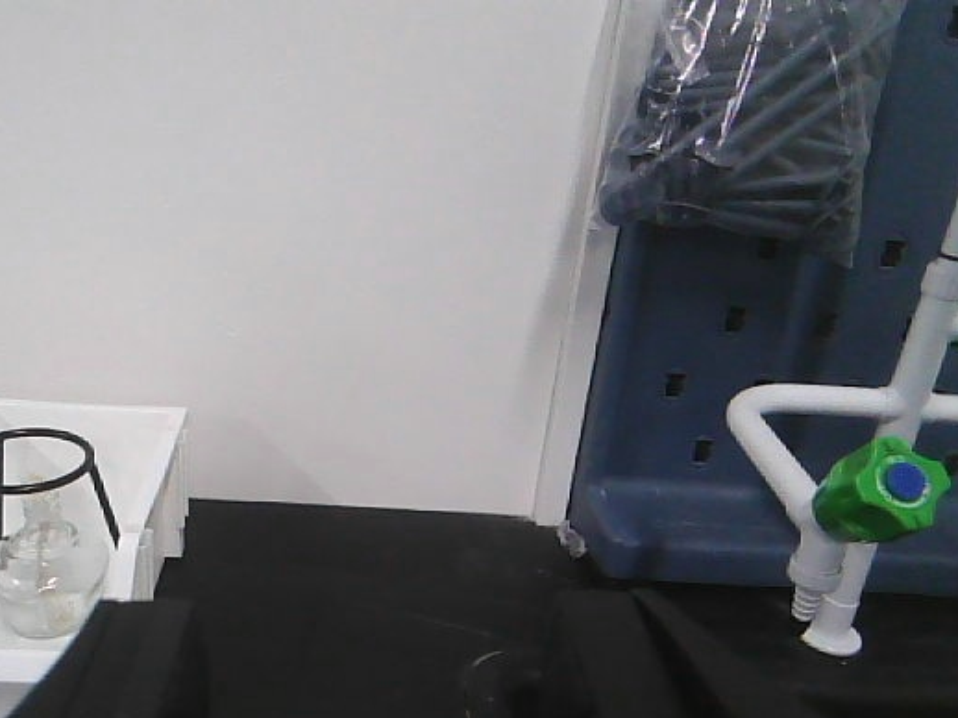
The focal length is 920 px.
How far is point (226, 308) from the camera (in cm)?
71.0
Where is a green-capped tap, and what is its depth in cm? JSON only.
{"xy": [879, 495], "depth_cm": 39.4}
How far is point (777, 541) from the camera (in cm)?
69.4
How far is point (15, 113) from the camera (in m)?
0.649
